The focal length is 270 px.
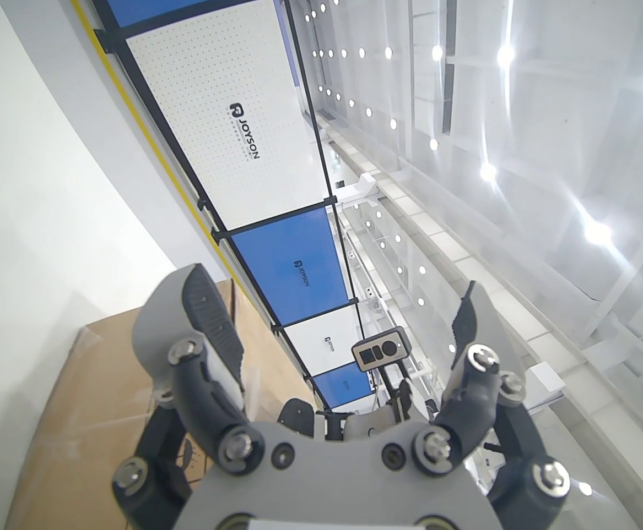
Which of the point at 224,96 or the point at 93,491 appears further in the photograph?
the point at 224,96

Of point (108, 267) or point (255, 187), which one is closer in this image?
point (108, 267)

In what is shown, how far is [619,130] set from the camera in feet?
12.021

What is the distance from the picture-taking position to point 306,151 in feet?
7.036

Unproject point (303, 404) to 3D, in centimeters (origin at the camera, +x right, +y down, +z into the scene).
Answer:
(-1.7, 13.4, 24.8)

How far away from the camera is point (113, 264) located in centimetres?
33.8

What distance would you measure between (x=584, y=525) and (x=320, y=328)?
774.3 cm

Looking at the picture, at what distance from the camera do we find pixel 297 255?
9.054 feet

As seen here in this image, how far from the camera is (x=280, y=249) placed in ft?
8.758

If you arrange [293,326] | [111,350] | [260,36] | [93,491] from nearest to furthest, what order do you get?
[93,491] < [111,350] < [260,36] < [293,326]

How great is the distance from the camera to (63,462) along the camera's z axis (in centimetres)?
16.8

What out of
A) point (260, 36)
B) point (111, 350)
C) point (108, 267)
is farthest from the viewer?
point (260, 36)

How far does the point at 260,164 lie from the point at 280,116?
0.392m

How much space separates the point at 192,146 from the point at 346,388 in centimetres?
439.3

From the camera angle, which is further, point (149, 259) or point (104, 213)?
point (149, 259)

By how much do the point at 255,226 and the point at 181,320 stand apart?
2481 mm

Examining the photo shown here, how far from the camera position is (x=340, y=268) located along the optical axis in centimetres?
299.4

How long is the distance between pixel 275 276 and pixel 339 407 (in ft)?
11.864

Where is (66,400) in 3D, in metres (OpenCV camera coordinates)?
(-0.203, 0.107, 0.205)

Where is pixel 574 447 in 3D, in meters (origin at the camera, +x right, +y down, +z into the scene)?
(6.083, 4.428, 5.354)

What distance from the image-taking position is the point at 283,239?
8.567 ft

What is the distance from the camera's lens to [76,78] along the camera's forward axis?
1.244m

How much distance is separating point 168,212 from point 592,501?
927.5 cm
